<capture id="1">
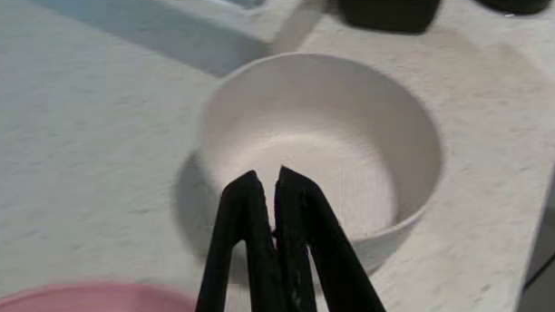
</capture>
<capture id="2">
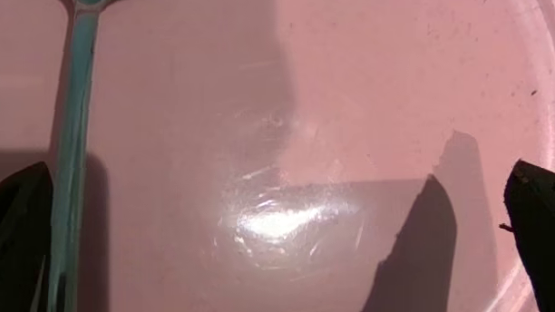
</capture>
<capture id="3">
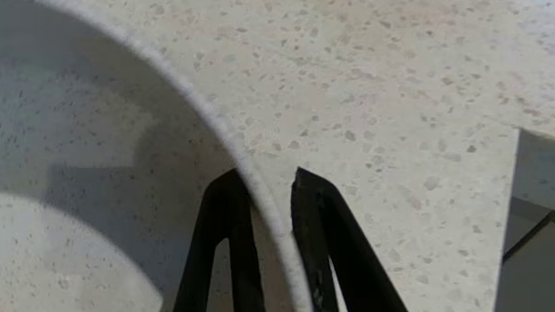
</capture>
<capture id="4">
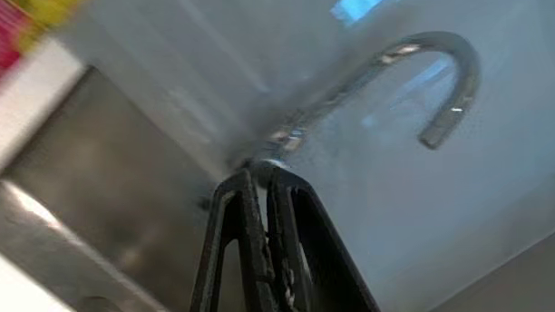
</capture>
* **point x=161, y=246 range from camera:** 54.8 centimeters
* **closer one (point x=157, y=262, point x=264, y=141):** point x=157, y=262
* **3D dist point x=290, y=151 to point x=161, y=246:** 28.7 centimeters
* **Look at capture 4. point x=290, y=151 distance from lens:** 78.9 centimeters
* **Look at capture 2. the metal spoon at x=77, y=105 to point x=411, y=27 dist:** 8.1 centimeters
